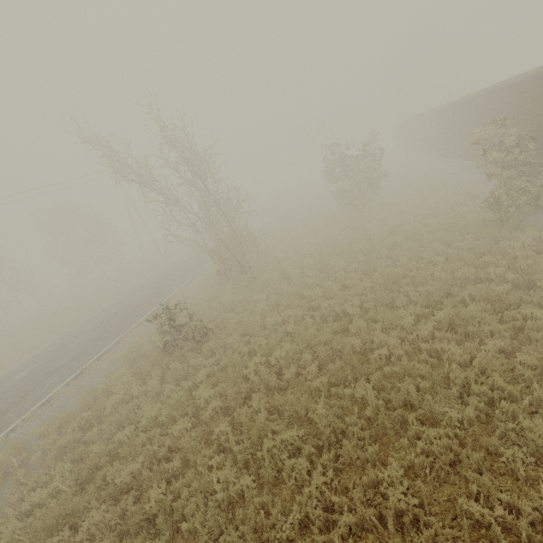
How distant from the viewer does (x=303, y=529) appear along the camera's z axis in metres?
4.70

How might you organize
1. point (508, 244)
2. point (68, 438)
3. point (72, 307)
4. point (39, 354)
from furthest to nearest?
point (72, 307), point (39, 354), point (508, 244), point (68, 438)

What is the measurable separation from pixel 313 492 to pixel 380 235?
1285 cm

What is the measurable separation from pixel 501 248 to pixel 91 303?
28954mm

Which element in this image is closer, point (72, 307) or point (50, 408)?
point (50, 408)

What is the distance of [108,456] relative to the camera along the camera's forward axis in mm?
7508

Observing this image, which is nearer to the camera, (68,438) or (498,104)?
(68,438)

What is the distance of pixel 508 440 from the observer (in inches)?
191

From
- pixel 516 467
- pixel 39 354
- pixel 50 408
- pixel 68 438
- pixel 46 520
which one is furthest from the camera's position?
pixel 39 354

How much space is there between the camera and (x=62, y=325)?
21829 millimetres

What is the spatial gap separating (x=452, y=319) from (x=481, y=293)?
4.04ft

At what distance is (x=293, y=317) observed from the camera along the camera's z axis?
1021 cm

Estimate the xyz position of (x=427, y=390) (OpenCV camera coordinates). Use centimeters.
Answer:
(349, 267, 611)

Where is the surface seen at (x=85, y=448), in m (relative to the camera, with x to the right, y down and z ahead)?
(-5.15, 4.89, 7.60)

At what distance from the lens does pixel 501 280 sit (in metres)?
8.85

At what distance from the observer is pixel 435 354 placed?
702 cm

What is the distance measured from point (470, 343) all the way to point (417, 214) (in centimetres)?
1243

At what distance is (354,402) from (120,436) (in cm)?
643

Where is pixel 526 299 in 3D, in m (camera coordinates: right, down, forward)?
(6.95, 0.76, 7.45)

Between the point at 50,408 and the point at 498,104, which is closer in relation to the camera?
the point at 50,408

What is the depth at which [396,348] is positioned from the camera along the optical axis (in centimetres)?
751
